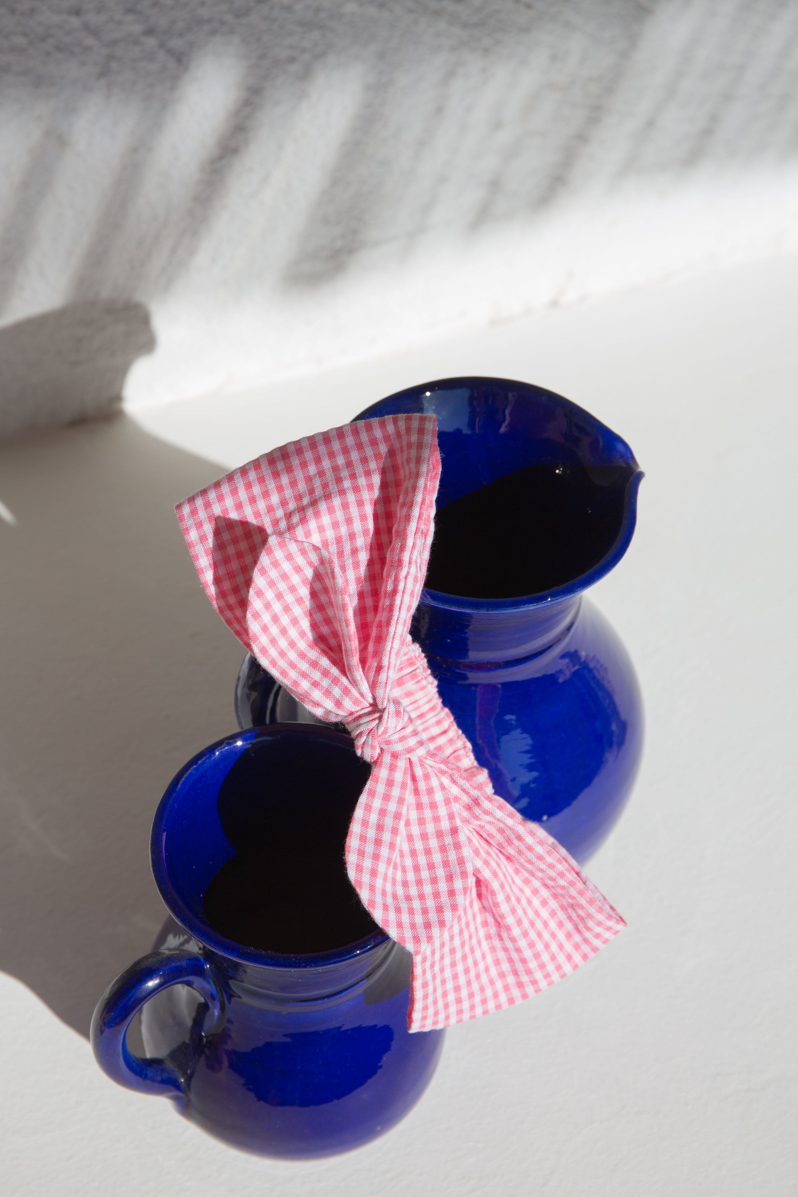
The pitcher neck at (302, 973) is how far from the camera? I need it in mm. about 552 millimeters
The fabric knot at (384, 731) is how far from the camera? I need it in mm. about 570 millimeters
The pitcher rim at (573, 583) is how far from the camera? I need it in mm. about 584 millimeters
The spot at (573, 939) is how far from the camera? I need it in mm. about 618 millimeters
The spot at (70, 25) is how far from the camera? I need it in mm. about 828 millimeters
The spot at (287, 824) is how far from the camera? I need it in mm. about 645 millimeters
